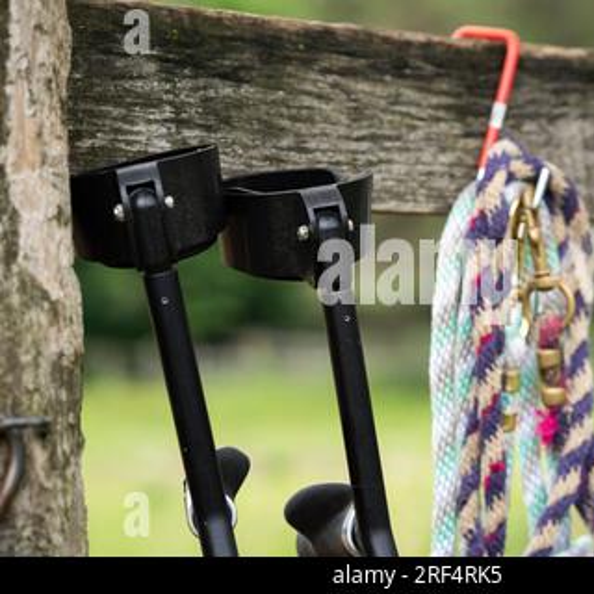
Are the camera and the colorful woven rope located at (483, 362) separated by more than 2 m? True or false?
false

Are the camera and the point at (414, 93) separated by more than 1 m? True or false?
true

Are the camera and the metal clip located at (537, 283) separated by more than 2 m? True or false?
false

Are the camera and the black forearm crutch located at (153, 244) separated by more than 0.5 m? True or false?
true

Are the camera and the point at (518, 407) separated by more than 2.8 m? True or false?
false

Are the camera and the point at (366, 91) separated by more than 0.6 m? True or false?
true

